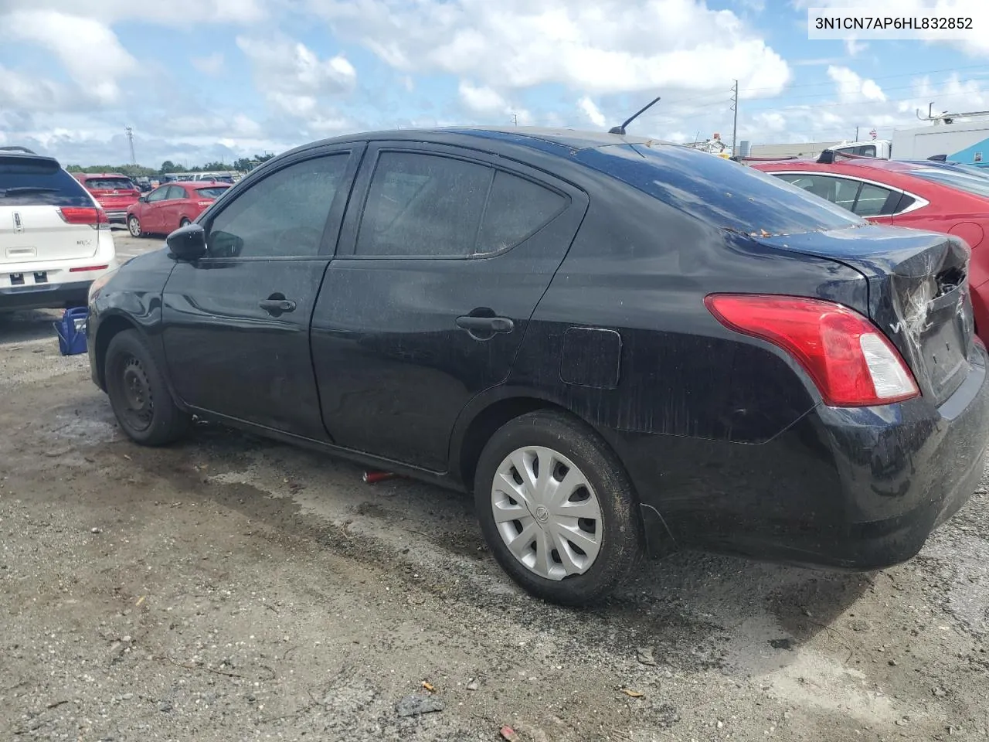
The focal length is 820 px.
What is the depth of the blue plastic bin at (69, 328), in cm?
589.1
